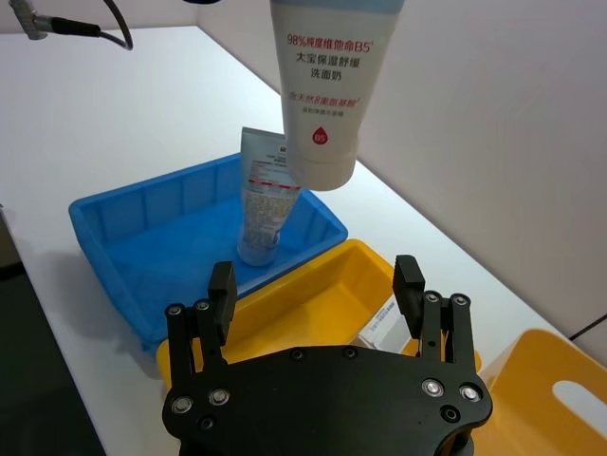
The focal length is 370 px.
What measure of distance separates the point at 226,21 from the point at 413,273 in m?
0.79

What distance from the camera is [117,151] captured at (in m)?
0.53

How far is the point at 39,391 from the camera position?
0.84 metres

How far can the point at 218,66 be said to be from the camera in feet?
2.46

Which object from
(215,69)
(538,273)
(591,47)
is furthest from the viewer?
(215,69)

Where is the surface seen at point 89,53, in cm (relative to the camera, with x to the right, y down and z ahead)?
(-40.4, -32.4, 69.1)

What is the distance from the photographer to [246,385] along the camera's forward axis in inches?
4.33

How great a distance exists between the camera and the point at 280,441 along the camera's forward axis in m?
0.09

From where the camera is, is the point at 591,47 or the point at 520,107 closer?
the point at 591,47

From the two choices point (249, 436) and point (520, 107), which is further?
point (520, 107)

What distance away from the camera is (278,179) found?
0.33 metres

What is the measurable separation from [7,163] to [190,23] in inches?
22.20

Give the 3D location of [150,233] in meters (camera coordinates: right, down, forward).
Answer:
(-0.186, 0.007, 0.447)

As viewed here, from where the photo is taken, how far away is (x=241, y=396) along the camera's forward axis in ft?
0.35

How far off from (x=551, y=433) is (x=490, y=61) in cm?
40.3

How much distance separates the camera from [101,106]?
591mm

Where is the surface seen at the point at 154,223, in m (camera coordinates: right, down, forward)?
(-0.182, -0.004, 0.449)

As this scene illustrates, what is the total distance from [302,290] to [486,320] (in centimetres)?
24.2

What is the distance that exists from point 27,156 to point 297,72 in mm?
471

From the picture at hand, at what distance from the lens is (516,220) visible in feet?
1.55

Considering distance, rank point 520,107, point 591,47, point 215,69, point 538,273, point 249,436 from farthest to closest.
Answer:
point 215,69 > point 538,273 > point 520,107 > point 591,47 > point 249,436

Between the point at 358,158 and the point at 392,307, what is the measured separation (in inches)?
15.14
